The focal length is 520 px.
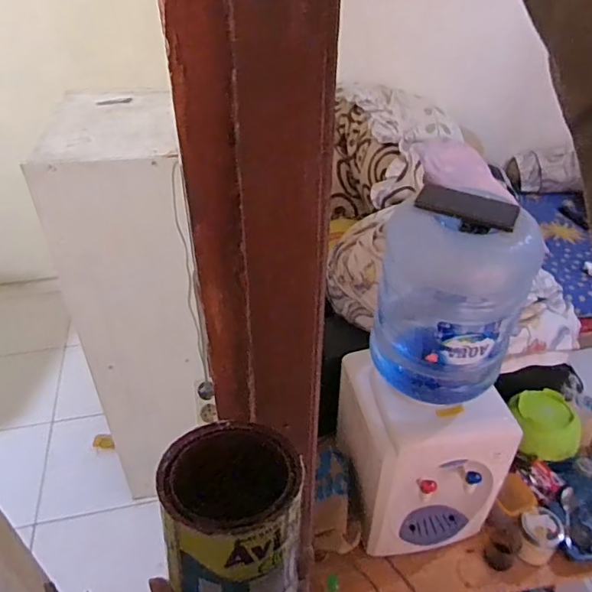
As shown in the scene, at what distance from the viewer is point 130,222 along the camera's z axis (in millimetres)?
1145

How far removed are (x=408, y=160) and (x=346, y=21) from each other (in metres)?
1.214

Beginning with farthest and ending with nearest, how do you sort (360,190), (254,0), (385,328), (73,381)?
1. (73,381)
2. (360,190)
3. (385,328)
4. (254,0)

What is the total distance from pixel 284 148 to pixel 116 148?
2.654 ft

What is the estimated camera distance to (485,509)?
125.2cm

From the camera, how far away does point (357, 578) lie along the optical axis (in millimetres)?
1258

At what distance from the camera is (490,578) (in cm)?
127.8

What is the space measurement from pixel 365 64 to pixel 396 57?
156 millimetres

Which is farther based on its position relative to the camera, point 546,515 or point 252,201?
point 546,515

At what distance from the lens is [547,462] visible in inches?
57.80

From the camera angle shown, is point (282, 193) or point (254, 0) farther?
point (282, 193)

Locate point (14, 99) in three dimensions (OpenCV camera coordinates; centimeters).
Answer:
(-126.3, -88.1, 234.4)

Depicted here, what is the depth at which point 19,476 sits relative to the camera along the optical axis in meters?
1.900

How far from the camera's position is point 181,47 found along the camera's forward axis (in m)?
0.347

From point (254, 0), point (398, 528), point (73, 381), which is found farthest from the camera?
point (73, 381)

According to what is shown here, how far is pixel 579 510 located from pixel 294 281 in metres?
1.263

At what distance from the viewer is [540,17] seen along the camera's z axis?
0.247 metres

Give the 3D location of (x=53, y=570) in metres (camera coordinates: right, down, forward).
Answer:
(-0.795, 0.900, 1.709)

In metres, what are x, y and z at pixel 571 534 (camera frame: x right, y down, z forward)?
(0.705, 0.609, 1.334)

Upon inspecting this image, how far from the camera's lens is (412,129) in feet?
7.143

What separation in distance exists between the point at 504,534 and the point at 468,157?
58.06 inches

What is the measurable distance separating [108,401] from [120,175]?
0.660 metres

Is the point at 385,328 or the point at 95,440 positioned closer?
the point at 385,328
